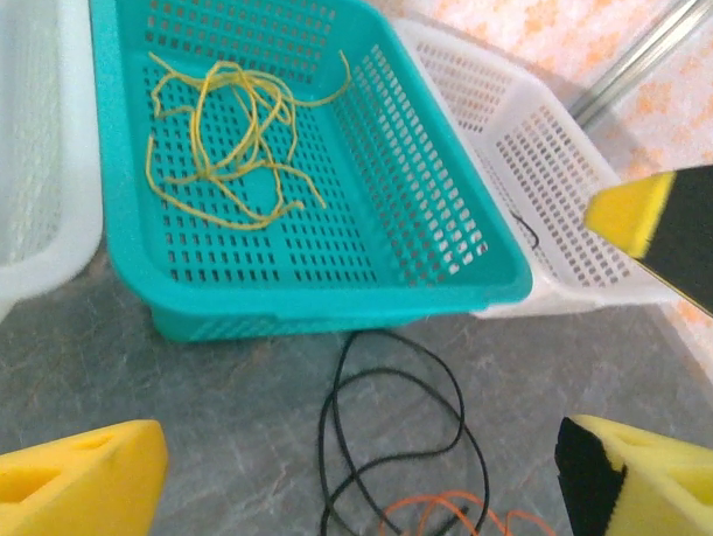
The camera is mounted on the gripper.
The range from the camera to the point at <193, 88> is 412 mm.
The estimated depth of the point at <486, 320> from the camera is 437 mm.
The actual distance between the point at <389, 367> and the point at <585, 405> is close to 222 mm.
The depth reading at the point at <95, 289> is 271 mm.
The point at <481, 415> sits 366 mm from the camera.
